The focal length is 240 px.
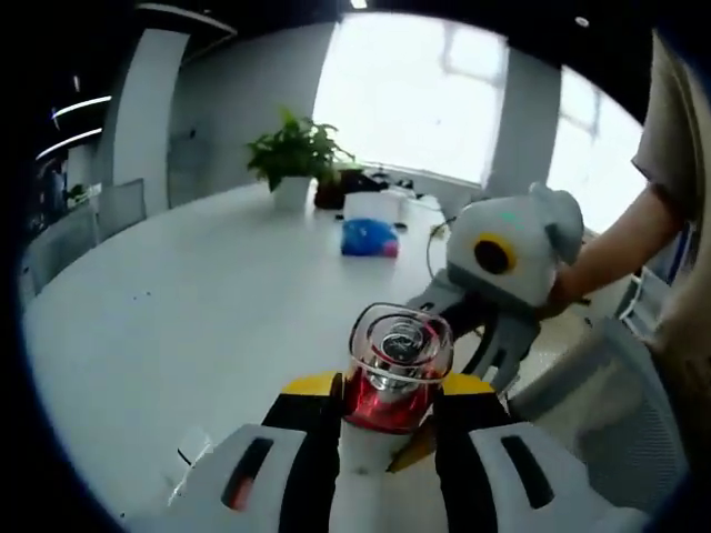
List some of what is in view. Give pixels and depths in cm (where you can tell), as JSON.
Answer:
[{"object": "white table", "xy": [168, 322]}, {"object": "red bottle", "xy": [392, 383], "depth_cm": 8.7}]

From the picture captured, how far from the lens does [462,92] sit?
5.065ft

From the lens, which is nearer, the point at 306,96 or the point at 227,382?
the point at 227,382

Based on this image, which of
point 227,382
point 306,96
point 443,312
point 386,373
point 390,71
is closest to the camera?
point 386,373

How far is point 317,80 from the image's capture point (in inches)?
62.78

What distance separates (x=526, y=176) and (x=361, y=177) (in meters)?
1.60

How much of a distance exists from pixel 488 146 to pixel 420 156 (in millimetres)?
648

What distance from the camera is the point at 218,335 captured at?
0.25m

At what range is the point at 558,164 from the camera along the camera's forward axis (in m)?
1.58

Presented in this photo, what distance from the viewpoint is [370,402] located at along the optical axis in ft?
0.29

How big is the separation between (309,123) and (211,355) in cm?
83.1

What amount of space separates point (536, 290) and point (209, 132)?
10.022 feet

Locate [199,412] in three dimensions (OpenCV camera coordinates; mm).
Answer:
(-184, 143, 155)

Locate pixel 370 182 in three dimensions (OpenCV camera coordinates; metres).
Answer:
(-0.043, -0.479, 1.180)

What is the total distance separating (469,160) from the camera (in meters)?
1.86

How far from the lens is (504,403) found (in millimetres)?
225

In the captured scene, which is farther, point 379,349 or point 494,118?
point 494,118

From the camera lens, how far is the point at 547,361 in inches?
51.06
